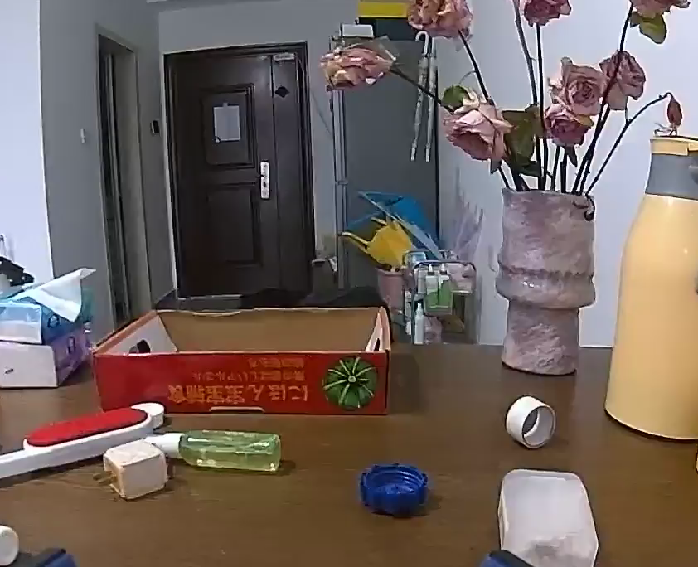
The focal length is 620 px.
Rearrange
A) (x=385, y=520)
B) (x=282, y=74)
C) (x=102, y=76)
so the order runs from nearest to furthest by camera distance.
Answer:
(x=385, y=520), (x=102, y=76), (x=282, y=74)

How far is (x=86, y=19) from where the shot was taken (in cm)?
330.2

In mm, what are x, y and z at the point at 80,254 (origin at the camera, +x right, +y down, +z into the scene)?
(-1496, -210, 3270)

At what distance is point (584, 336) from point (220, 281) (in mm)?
4173

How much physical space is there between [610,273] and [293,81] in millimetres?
4180

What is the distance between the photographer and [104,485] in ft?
1.598

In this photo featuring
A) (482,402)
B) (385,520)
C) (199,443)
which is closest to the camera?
(385,520)

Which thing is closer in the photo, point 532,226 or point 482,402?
point 482,402

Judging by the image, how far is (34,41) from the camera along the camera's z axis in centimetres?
268.1

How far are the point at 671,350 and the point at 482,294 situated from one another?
1767 mm

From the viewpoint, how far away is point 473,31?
2271mm

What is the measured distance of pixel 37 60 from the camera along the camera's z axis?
8.861ft

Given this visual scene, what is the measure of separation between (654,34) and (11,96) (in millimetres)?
3015

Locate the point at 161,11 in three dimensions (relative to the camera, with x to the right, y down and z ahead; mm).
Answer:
(-1480, -2366, 4699)

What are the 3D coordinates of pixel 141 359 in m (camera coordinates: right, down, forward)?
(-0.225, 0.079, 0.641)

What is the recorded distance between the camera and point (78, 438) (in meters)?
0.521

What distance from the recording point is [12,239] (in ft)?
9.314

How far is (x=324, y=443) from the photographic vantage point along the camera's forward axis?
581mm

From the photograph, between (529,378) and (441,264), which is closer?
(529,378)

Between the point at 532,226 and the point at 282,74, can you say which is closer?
the point at 532,226

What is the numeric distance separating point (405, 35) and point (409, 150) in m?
0.662

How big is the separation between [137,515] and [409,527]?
0.213 meters

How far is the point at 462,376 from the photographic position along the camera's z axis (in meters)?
0.773
